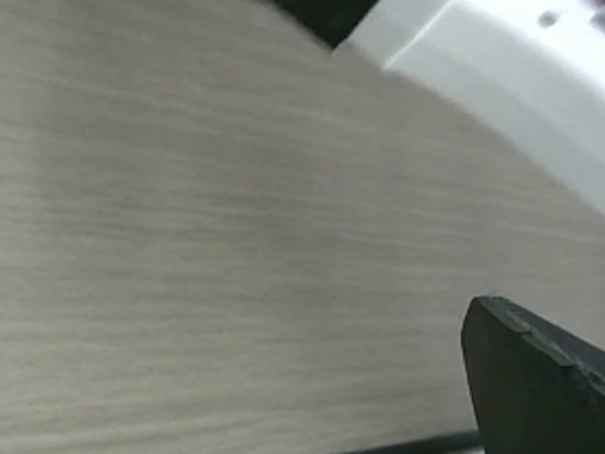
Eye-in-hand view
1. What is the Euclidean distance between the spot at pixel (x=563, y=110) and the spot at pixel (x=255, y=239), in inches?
8.6in
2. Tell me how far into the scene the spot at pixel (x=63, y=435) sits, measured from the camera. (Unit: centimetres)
37.1cm
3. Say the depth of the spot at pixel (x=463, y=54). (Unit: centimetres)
26.4cm
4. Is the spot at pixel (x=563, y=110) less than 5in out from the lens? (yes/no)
no
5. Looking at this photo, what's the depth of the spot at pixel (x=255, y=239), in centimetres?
45.2cm
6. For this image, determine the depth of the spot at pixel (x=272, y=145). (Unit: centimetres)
45.6cm
